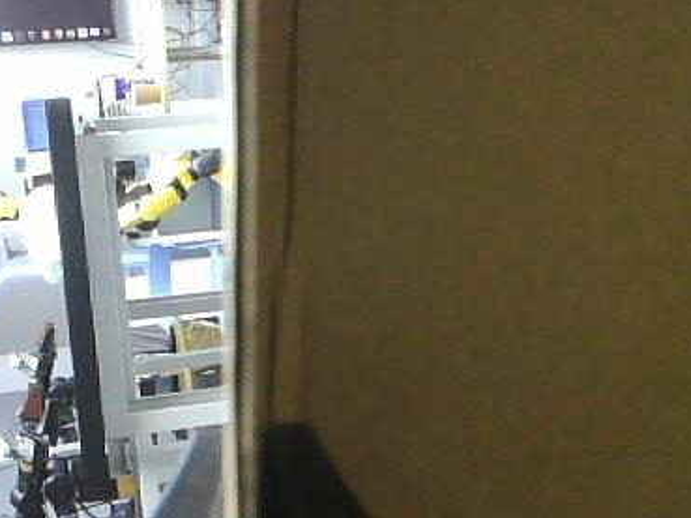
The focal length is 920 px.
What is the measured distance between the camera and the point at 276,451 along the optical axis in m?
0.107

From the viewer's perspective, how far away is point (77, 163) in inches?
70.81

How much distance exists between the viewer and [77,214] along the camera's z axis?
179.5 cm

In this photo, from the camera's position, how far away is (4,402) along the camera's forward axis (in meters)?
5.348

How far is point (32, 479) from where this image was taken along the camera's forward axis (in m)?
1.947

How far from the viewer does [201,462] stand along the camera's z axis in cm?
10.3

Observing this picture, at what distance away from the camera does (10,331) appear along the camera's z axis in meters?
5.337

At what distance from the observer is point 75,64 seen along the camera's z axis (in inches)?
198.60
